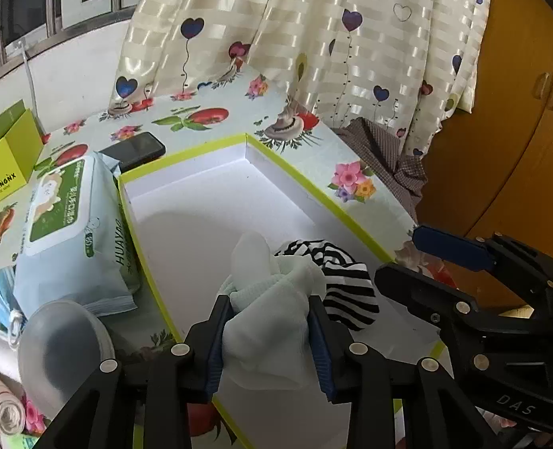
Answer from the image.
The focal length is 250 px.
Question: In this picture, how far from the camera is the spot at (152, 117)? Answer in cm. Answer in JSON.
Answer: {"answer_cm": 36.6}

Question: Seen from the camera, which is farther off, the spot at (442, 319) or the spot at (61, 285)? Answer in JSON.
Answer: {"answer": "spot at (61, 285)"}

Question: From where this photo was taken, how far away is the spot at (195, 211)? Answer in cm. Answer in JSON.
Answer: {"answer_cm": 22.3}

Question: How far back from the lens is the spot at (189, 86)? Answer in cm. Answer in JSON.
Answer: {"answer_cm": 43.7}

